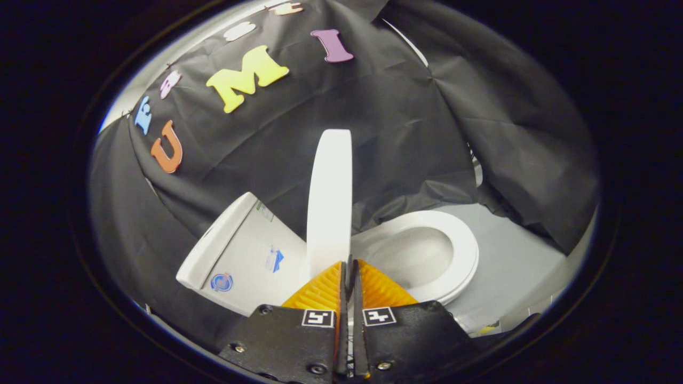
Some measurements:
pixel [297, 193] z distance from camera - 1.00 m
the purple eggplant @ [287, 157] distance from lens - not visible
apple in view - no
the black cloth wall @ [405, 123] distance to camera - 0.87 m
